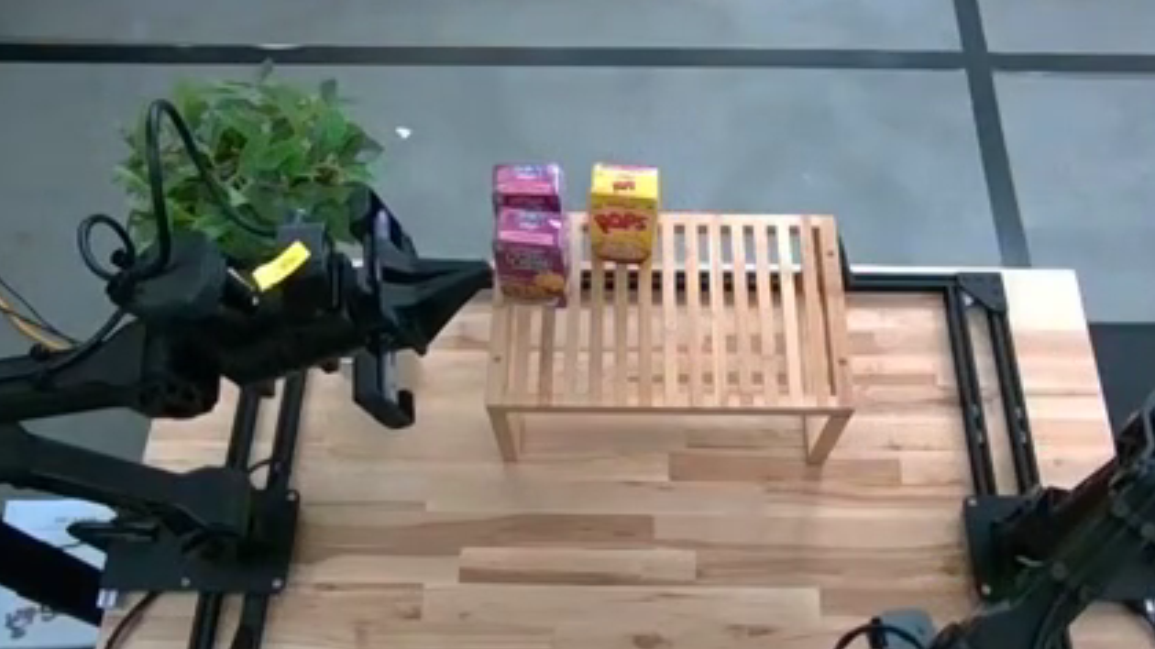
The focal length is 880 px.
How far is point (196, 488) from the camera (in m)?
0.897
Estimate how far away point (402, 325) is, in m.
0.604
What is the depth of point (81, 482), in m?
0.801
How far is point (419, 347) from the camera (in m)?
0.623
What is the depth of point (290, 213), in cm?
58.1
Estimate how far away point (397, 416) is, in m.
0.588
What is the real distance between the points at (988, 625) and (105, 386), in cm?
66.5
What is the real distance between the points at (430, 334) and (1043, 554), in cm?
66.9
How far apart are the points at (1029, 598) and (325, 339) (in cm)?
53.8
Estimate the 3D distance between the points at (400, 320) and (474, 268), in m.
0.063
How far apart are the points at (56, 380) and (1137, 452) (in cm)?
80.6
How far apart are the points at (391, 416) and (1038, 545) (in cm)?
68.0
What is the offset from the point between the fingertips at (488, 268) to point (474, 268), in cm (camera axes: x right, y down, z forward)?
-0.9, 0.1, -0.5
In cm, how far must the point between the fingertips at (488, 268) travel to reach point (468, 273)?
1.5
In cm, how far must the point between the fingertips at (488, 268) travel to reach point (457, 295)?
2.9
